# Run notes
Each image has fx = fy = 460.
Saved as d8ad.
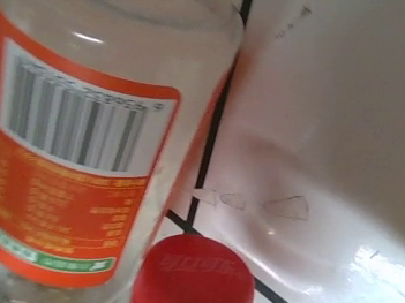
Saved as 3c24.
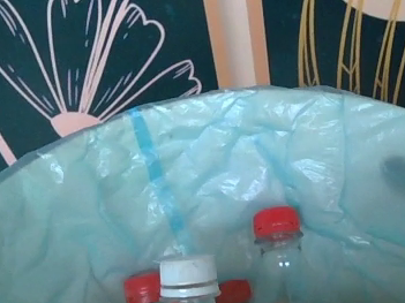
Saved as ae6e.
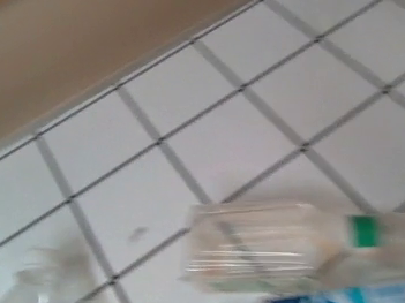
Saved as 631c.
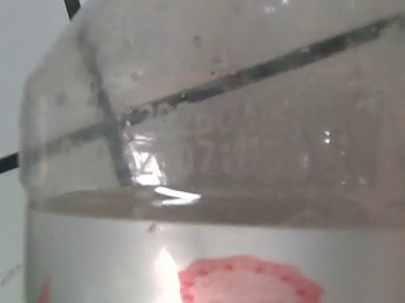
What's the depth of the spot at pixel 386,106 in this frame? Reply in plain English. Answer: I'd say 94mm.
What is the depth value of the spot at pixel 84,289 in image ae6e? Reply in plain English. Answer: 383mm, roughly.
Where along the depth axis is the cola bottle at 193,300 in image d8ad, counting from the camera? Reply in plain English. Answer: Roughly 104mm from the viewpoint.
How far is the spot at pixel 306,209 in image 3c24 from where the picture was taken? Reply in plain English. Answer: Roughly 276mm.
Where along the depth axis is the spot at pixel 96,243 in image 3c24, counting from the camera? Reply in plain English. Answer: Maybe 260mm.
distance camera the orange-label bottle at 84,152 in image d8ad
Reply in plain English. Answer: The camera is 106mm from the orange-label bottle at 84,152 in image d8ad.
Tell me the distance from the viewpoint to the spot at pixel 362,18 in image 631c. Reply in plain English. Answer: It's roughly 96mm from the lens.
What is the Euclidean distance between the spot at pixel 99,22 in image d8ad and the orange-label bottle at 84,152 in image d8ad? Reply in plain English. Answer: I get 29mm.
